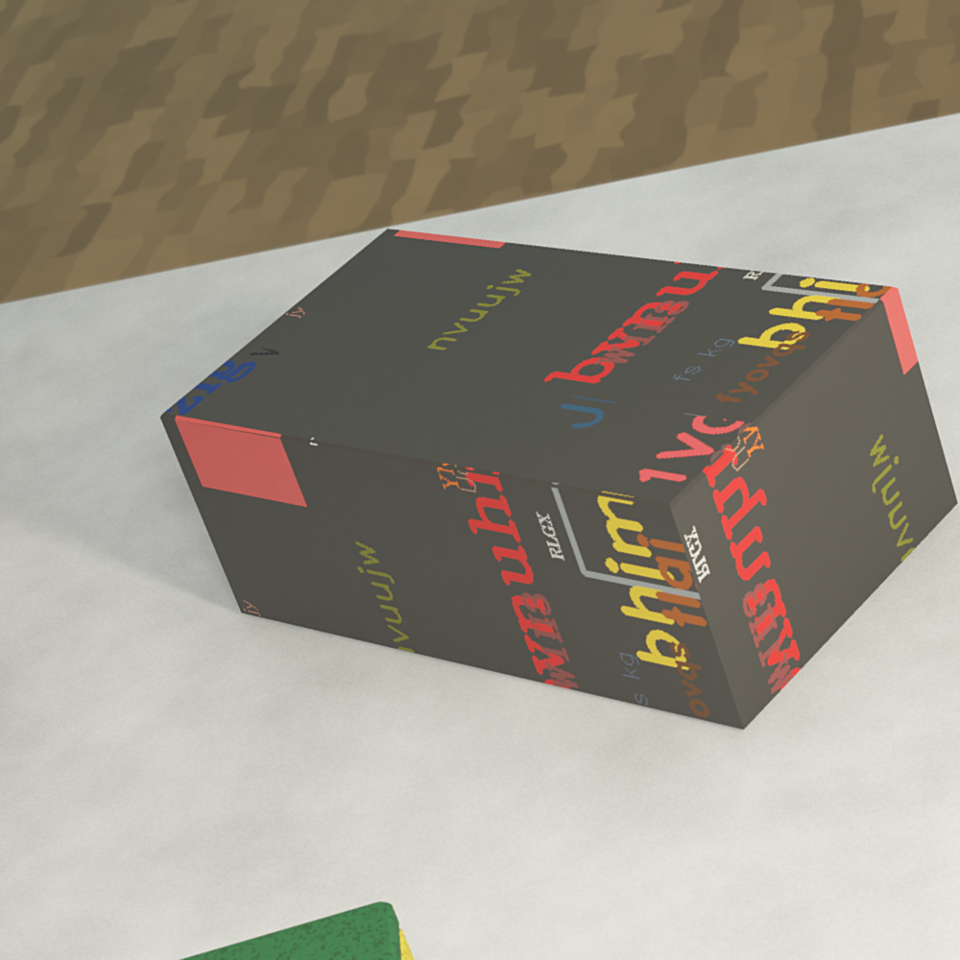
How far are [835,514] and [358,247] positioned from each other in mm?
302

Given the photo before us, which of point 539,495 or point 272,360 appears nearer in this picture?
point 539,495

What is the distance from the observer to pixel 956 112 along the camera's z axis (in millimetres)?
2374

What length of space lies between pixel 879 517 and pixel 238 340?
0.283 metres

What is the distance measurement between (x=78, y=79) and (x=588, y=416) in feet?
7.342

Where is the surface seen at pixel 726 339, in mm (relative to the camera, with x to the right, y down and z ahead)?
(58, -33, 787)

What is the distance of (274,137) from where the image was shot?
8.893 feet

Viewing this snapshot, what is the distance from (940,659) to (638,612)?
7.0cm

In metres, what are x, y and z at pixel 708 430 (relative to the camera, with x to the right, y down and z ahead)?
(0.052, -0.011, 0.754)

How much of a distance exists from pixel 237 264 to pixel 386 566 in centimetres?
26.2

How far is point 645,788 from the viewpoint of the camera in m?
0.757

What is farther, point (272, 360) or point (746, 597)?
point (272, 360)

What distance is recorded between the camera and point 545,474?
2.492 ft

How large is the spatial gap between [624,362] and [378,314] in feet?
0.285

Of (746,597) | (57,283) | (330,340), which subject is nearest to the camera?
(746,597)

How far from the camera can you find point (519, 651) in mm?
802

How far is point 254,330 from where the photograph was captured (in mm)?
1015

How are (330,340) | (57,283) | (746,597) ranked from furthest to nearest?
(57,283)
(330,340)
(746,597)

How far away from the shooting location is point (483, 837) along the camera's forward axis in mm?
760

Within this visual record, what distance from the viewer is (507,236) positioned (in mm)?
1016

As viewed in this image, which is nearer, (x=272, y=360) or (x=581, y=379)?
(x=581, y=379)

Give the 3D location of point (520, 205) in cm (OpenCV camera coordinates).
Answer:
(1.3, -8.5, 103.1)

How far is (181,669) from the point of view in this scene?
862 mm
